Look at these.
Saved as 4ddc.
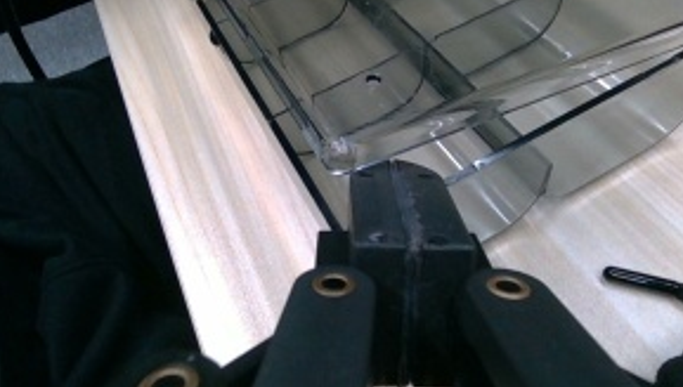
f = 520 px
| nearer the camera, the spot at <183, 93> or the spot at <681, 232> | The spot at <681, 232> |
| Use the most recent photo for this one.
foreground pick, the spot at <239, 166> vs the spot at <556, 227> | The spot at <556, 227> |
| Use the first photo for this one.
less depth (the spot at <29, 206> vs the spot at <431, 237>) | The spot at <431, 237> |
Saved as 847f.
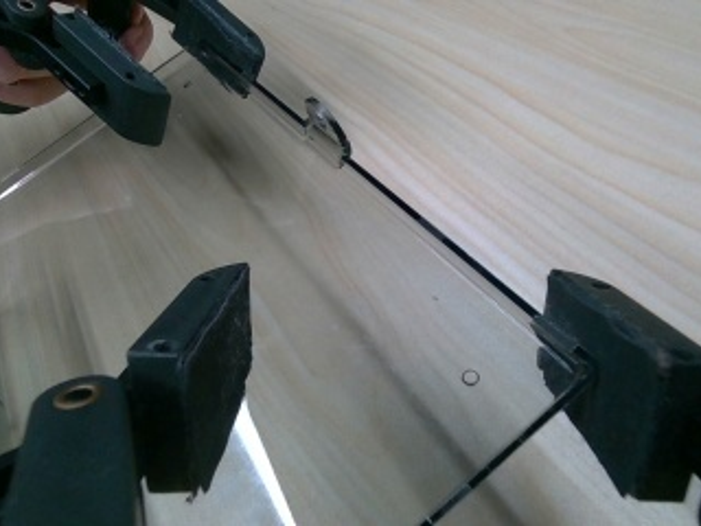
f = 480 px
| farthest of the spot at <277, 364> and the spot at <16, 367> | The spot at <16, 367> |
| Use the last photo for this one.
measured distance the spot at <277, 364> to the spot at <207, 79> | 0.20 m |
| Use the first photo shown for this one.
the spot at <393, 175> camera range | 0.10 m |
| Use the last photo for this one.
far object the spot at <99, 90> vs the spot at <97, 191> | The spot at <97, 191> |
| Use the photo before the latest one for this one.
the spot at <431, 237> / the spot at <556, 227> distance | 0.09 m |
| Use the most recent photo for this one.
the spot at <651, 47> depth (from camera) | 0.21 m |
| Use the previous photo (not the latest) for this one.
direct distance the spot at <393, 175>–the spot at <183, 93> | 0.14 m |
